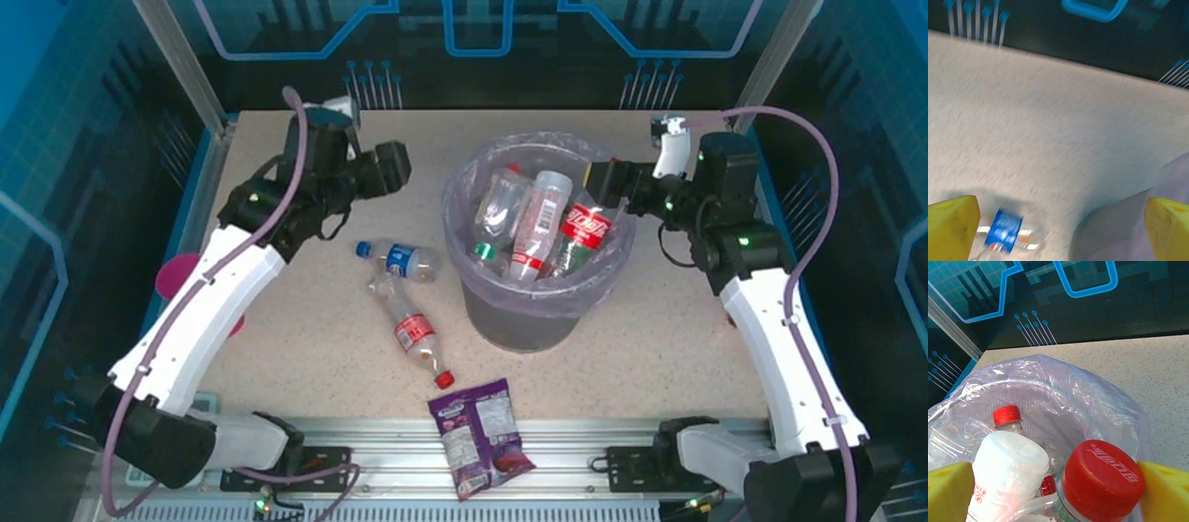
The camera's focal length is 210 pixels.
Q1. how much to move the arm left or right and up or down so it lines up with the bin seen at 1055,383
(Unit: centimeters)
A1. 0.3 centimetres right and 0.4 centimetres up.

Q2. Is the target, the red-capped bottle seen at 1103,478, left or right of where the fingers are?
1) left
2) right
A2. 2) right

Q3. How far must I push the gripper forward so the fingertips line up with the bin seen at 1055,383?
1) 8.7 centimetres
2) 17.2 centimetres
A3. 1) 8.7 centimetres

